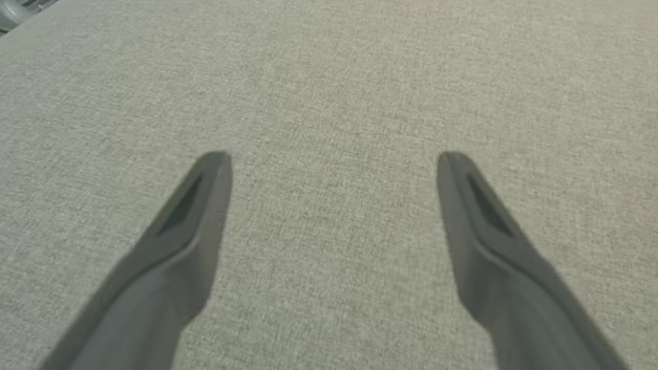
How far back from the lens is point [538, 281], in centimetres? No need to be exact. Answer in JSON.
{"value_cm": 8}
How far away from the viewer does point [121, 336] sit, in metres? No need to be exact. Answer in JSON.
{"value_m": 0.07}
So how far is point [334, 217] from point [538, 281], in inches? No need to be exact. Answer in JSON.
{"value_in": 6}
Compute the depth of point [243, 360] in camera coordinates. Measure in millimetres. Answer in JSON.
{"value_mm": 188}
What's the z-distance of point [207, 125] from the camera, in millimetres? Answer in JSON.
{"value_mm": 259}
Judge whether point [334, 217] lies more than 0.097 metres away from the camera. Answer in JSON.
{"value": true}
